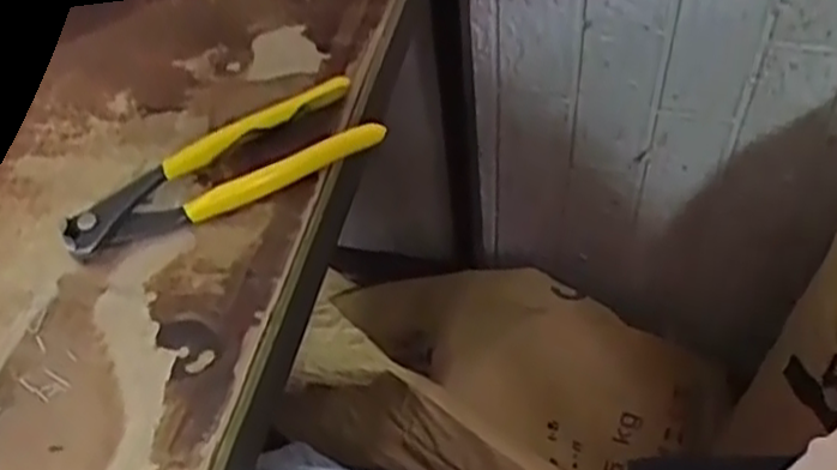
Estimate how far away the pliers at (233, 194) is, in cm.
43.3
